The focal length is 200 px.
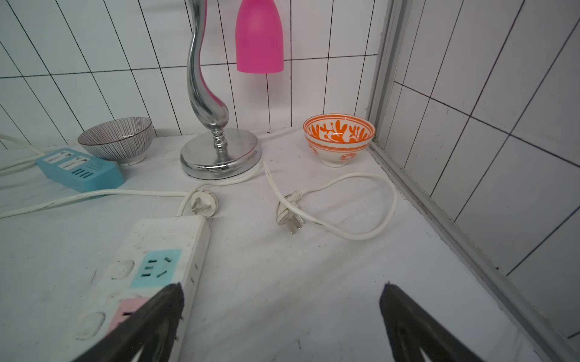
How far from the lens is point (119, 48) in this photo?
1.260 feet

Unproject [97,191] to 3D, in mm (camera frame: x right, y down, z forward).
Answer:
(-277, 14, 304)

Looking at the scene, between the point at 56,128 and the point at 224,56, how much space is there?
0.411 meters

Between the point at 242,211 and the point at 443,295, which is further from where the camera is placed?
the point at 242,211

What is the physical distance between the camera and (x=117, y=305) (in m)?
0.164

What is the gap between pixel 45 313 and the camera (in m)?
0.188

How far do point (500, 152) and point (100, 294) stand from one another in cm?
41.9

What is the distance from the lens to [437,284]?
0.635 ft

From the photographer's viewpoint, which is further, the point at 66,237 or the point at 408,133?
the point at 408,133

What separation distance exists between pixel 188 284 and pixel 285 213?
11.5cm

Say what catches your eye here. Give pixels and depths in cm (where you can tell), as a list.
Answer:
- orange-patterned bowl (339, 131): 36.9 cm
- pink glass (260, 37)
- chrome rack (207, 103): 31.9 cm
- long white strip (163, 237): 21.3 cm

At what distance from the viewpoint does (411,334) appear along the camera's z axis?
0.072 metres

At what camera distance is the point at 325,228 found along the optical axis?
0.819 ft

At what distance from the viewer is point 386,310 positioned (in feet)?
0.297

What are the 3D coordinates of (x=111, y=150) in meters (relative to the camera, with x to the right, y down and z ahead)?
(-0.276, -0.047, 0.330)

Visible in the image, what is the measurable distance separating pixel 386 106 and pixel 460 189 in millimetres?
226

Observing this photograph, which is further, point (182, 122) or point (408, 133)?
point (182, 122)

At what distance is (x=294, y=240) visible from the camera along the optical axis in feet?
0.781
